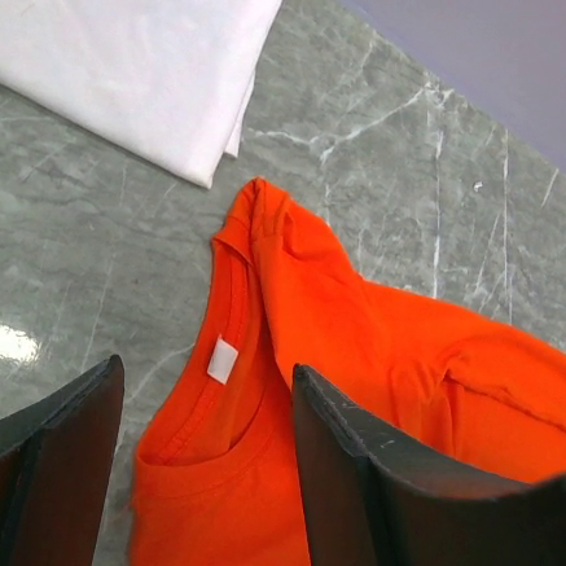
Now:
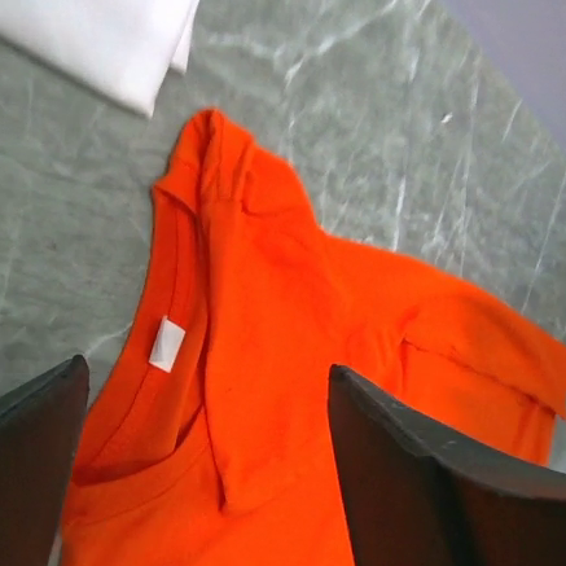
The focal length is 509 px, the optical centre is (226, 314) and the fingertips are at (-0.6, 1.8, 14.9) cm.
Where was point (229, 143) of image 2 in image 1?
[270, 197]
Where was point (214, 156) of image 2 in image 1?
[259, 207]
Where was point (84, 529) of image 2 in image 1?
[152, 511]
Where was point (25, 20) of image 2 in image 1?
[122, 126]
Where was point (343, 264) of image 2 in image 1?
[380, 303]
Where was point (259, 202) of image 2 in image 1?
[299, 243]
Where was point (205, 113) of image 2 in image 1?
[252, 181]
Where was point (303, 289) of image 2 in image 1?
[344, 321]
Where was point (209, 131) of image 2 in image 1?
[255, 193]
